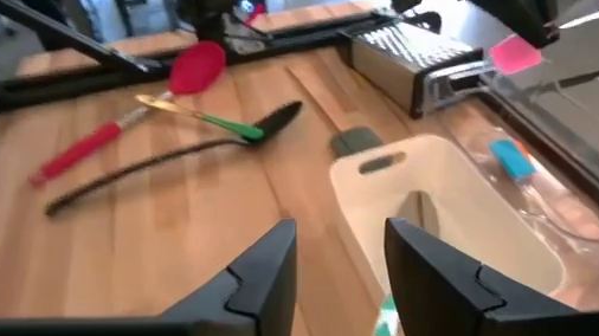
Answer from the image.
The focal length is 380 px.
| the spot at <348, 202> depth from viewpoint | 43.3 cm. |
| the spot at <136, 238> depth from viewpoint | 43.7 cm. |
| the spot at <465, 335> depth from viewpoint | 6.2 cm. |
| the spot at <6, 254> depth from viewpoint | 43.3 cm. |
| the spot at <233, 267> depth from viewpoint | 7.5 cm. |
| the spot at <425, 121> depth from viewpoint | 55.3 cm. |
